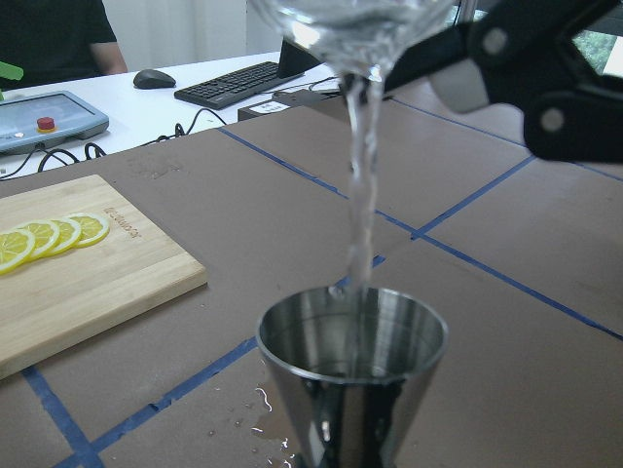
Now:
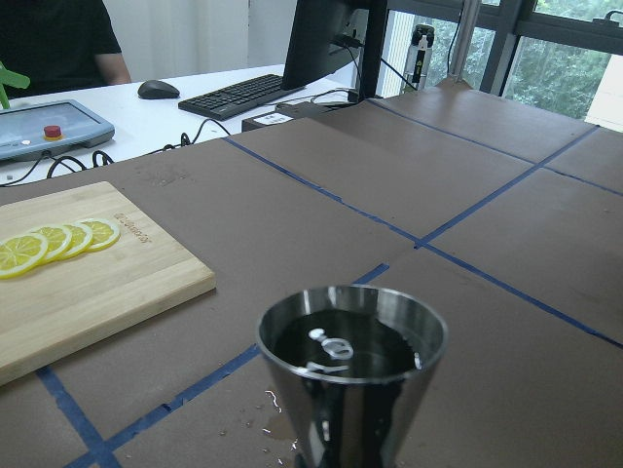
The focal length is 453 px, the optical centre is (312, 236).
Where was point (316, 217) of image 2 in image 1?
[311, 209]
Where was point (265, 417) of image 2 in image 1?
[254, 416]
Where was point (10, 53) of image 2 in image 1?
[3, 43]
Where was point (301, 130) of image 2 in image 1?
[298, 119]
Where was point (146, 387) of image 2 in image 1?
[134, 386]
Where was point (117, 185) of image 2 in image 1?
[108, 178]
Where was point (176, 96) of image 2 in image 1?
[172, 85]
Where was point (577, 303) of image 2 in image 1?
[577, 294]
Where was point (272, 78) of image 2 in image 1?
[269, 65]
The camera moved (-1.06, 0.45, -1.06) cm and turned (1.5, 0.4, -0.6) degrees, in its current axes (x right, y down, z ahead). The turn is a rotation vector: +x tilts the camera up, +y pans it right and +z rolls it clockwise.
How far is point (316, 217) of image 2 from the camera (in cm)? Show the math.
Same point in image 1: (311, 209)
Lens distortion: small
Corrected for the turn = (311, 209) rotated by (-1.5, -0.4, 0.6) degrees = (308, 221)
Parallax in x = 308 - 316 = -8 px, too small to triangulate
Depth by eye: about 57.5 cm
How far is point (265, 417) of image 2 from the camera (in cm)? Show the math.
Same point in image 1: (254, 416)
Lens distortion: small
Corrected for the turn = (254, 416) rotated by (-1.5, -0.4, 0.6) degrees = (248, 429)
Parallax in x = 248 - 265 = -17 px
Pixels from centre = 248 - 312 = -64 px
Depth = (focal length * move right - pixels from centre * move ahead) / parallax = (453 * (-1.06) - (-64) * (-1.06)) / (-17) = (-480.18 - 67.84) / (-17) = -548.02 / (-17) = 32.2 cm
